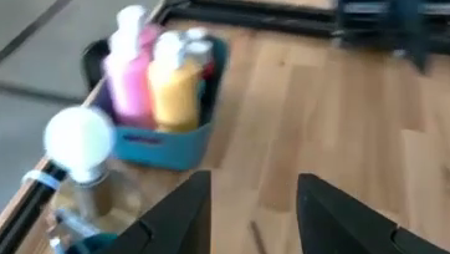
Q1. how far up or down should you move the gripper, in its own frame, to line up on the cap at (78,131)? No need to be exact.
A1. Down 7 centimetres.

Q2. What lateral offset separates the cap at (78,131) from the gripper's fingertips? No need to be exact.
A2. Left 13 centimetres.

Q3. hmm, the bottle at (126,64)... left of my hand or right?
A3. Left.

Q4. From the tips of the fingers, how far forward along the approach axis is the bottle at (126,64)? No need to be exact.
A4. 33 centimetres.

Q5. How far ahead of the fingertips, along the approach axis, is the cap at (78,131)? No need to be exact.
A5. 23 centimetres.

